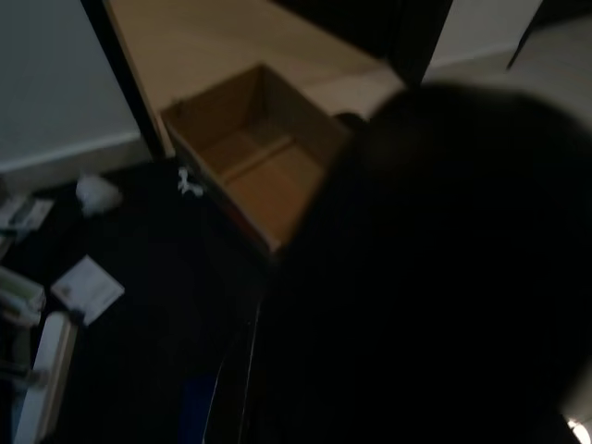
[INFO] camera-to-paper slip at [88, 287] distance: 74.9 centimetres
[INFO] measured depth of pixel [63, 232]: 80.8 centimetres
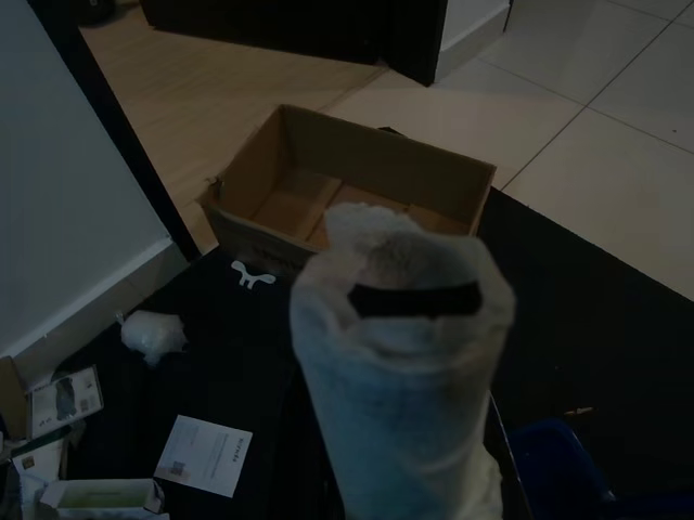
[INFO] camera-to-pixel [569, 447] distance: 55.6 centimetres
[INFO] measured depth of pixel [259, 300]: 80.9 centimetres
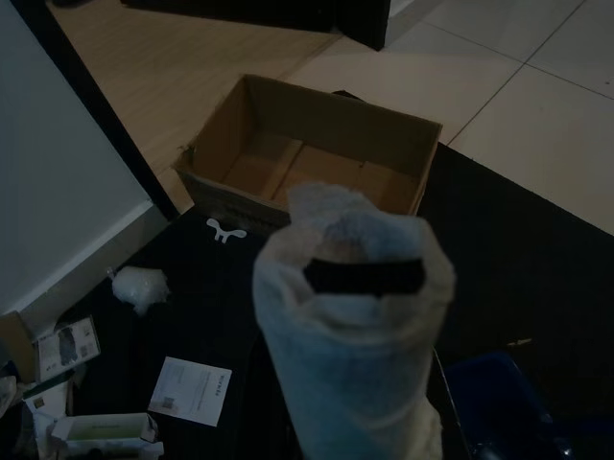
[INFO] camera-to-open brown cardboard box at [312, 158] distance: 93.9 centimetres
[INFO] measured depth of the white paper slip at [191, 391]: 66.7 centimetres
